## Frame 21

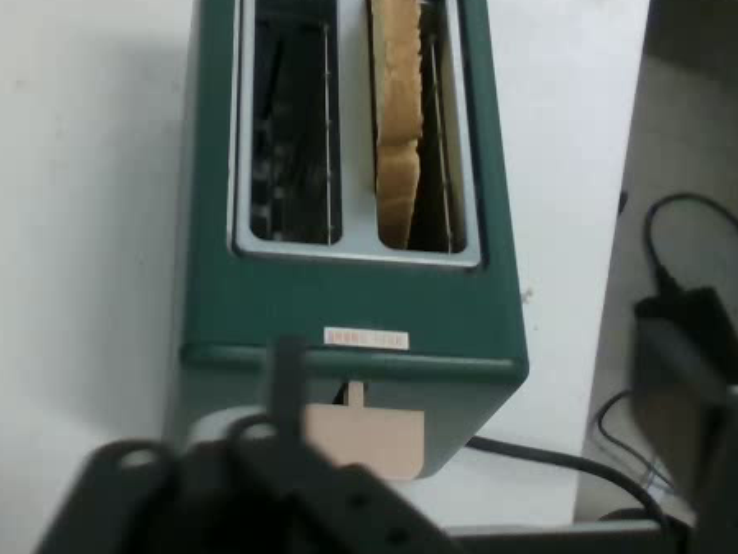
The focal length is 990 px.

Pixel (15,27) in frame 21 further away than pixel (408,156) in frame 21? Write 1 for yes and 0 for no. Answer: 1
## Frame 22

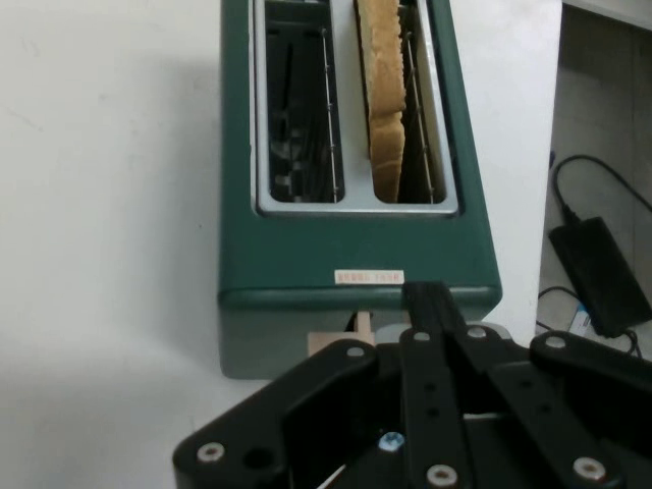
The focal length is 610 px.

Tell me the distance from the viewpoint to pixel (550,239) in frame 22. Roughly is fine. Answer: Approximately 43 in.
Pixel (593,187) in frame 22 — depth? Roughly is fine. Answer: That's 46 in.
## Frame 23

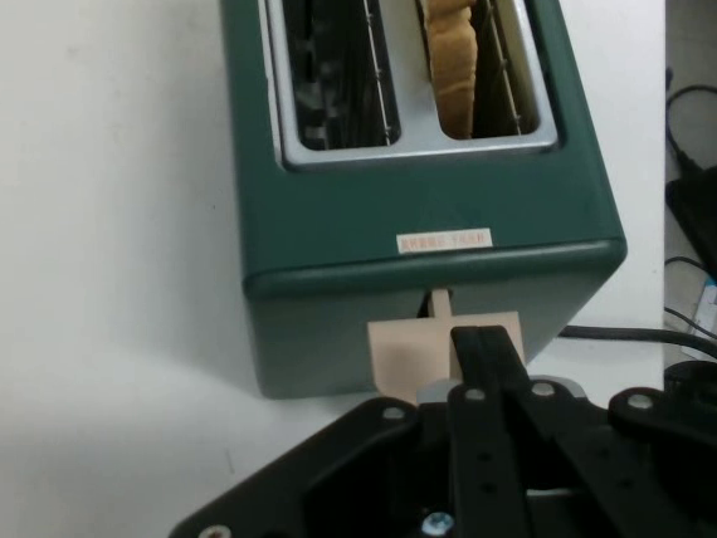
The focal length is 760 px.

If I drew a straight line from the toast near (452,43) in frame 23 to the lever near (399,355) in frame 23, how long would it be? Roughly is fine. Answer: Best guess: 4 in.
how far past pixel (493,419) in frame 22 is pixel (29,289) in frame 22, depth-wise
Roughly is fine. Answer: Pixel (29,289) in frame 22 is 11 in farther back.
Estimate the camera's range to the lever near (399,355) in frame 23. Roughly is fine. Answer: Around 9 in.
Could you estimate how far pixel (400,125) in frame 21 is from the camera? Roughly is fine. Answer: It's about 14 in away.
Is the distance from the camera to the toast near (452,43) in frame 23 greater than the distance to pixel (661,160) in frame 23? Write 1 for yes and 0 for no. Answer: 0
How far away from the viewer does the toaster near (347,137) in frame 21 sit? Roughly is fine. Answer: Somewhere near 15 in.
